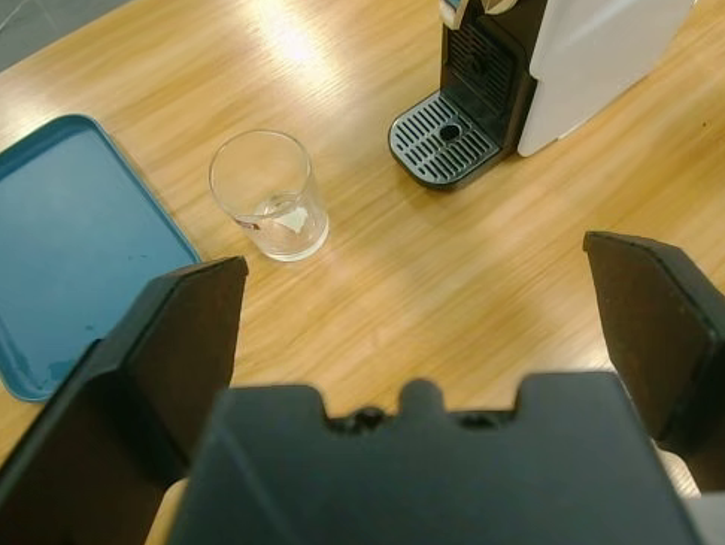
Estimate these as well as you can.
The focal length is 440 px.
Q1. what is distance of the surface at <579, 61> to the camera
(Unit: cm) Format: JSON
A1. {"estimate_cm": 30.9}

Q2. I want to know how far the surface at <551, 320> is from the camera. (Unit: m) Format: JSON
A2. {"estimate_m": 0.341}

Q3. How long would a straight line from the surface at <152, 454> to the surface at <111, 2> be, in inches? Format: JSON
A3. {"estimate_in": 77.4}

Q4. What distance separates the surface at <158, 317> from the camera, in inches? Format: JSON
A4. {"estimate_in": 3.4}

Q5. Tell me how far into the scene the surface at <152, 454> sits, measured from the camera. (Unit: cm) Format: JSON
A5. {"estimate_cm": 8.5}

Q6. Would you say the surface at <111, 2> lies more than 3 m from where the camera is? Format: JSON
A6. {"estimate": false}

